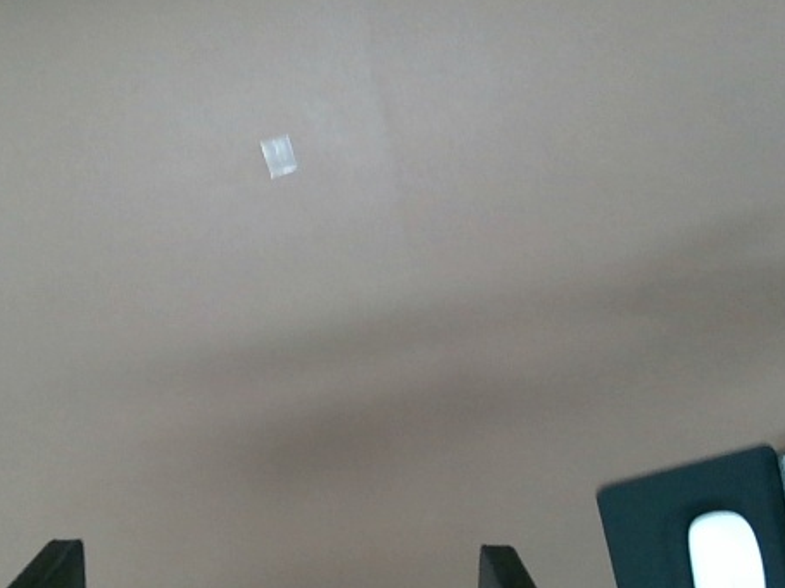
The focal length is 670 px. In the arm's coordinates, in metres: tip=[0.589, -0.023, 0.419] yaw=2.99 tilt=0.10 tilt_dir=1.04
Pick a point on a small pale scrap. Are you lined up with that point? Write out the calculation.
Small pale scrap: at (276, 147)
Spot straight below the gripper: (332, 290)
Offset right in the image ≈ -0.045 m
Offset up in the image ≈ 0.122 m
Image right, in the arm's axes = (cos(yaw), sin(yaw)) = (cos(2.99), sin(2.99)) = (-0.989, 0.151)
Image up, in the arm's axes = (-sin(yaw), cos(yaw)) = (-0.151, -0.989)
Move = offset right × image right + offset up × image up = -0.045 × (-0.989, 0.151) + 0.122 × (-0.151, -0.989) = (0.026, -0.127) m
Goal = tip + move = (0.589, -0.023) + (0.026, -0.127) = (0.615, -0.150) m
Distance to move = √(0.026² + (-0.127)²) = 0.130 m
Lined up (within 0.02 m)? 0.130 ≥ 0.02, so no
